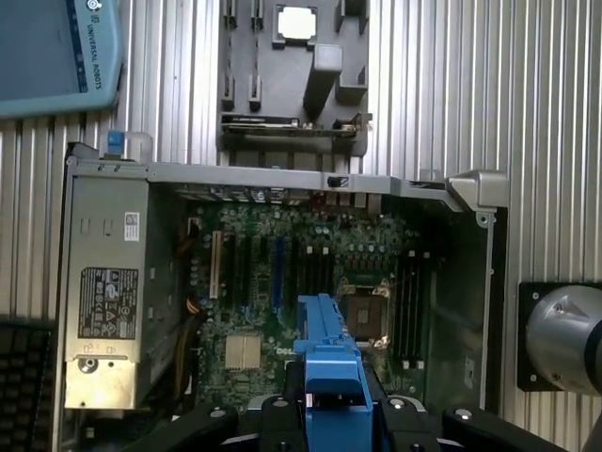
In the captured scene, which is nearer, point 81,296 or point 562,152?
point 81,296

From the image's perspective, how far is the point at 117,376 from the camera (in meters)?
0.334

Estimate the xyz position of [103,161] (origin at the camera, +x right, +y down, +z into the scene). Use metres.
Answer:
(-0.177, -0.062, 0.332)

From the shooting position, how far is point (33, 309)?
48.8cm

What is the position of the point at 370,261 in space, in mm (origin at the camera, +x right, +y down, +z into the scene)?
(93, 41, 497)

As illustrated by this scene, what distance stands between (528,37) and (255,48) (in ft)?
1.316

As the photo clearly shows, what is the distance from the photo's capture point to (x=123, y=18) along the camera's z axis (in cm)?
49.1

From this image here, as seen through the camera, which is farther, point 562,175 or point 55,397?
point 562,175

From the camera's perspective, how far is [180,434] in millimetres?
85

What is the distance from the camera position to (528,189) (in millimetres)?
535

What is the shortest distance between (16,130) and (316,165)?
40.5 cm

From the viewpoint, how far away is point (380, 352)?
0.494 m

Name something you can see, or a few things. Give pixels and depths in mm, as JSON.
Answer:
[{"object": "motherboard", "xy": [281, 300], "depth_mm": 489}, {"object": "teach pendant", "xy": [56, 48], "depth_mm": 457}]

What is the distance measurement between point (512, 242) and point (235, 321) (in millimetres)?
409

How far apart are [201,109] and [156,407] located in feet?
1.226

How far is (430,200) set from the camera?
0.382 meters

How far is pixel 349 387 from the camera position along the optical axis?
104 millimetres

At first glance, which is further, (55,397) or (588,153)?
(588,153)
